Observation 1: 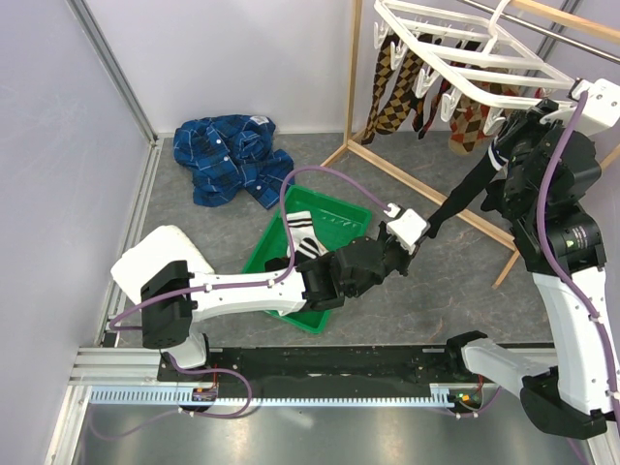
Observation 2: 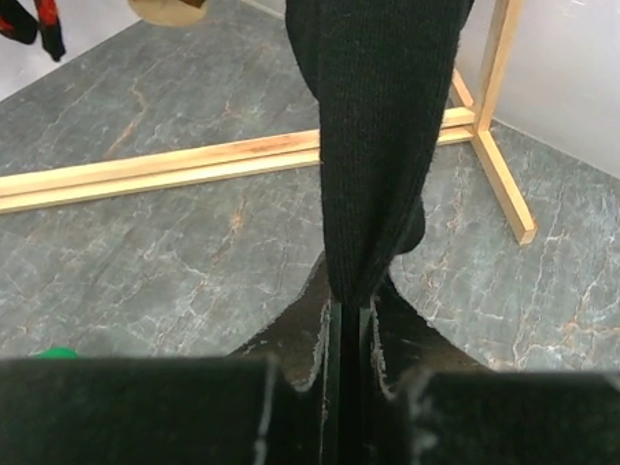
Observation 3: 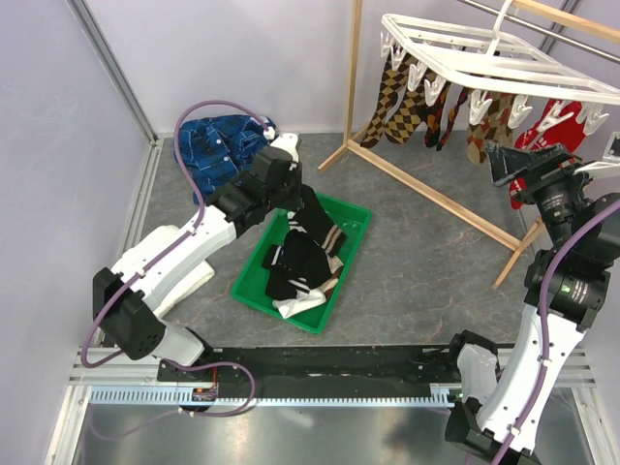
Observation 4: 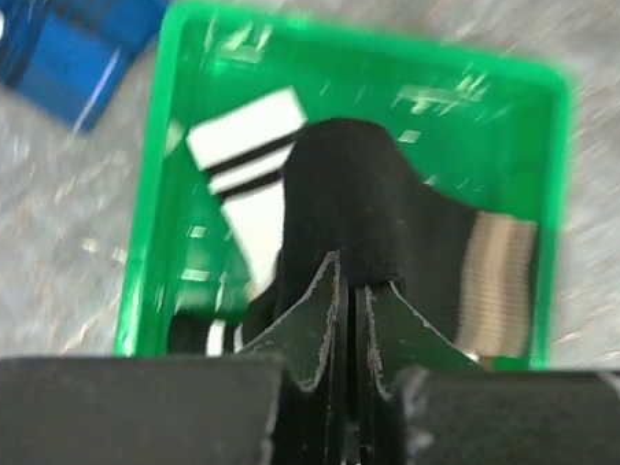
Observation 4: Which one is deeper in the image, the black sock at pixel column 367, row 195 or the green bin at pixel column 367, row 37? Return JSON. {"estimate": "green bin"}
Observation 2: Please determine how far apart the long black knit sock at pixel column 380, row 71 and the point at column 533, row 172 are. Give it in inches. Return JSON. {"estimate_in": 19.1}
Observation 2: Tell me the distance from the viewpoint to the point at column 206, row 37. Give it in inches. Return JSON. {"estimate_in": 26.9}
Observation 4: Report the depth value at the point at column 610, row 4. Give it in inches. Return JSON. {"estimate_in": 15.1}
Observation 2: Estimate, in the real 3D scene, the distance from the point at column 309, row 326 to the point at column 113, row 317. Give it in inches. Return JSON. {"estimate_in": 16.2}
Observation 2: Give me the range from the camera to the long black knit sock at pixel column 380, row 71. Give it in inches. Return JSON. {"estimate_in": 3.5}
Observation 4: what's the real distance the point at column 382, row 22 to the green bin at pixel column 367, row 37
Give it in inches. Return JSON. {"estimate_in": 2.9}
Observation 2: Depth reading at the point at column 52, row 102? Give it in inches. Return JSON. {"estimate_in": 24.7}
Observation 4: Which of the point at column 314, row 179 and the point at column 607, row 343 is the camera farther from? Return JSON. {"estimate": "point at column 607, row 343"}
